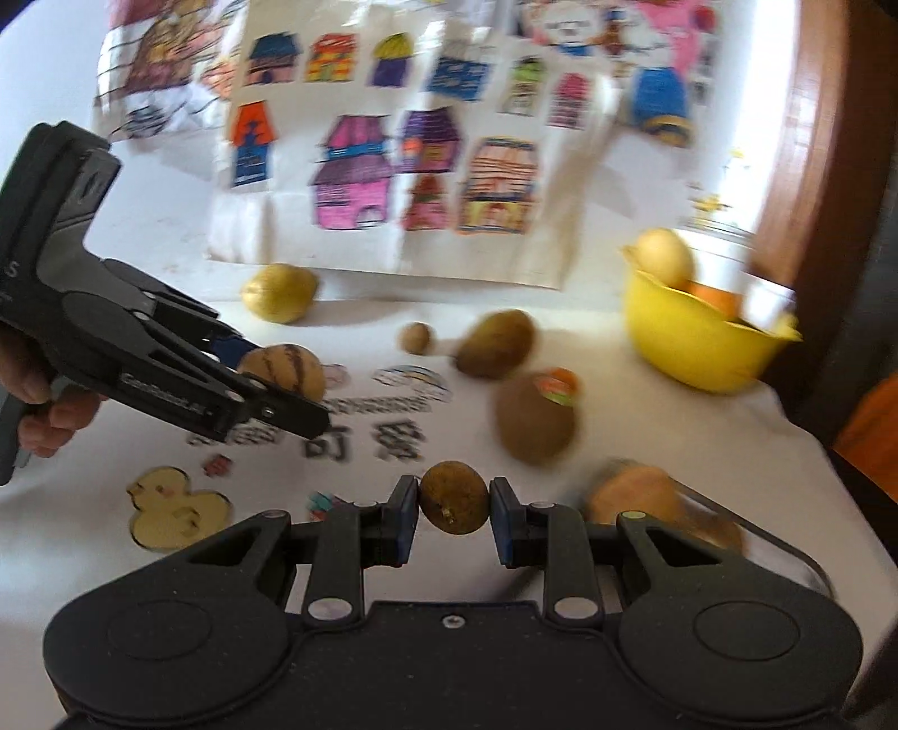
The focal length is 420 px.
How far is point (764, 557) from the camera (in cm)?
20.1
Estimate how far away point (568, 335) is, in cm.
42.4
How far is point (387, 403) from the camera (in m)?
0.297
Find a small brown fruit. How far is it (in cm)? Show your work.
Pixel: (452, 496)
Endpoints: (454, 461), (454, 534)
Size in the image = 534 - 461 = 73 px
Real size ≈ 2.6 cm
Distance from the camera = focal length * real size / size in the image = 420 * 2.6 / 73 = 15.0 cm
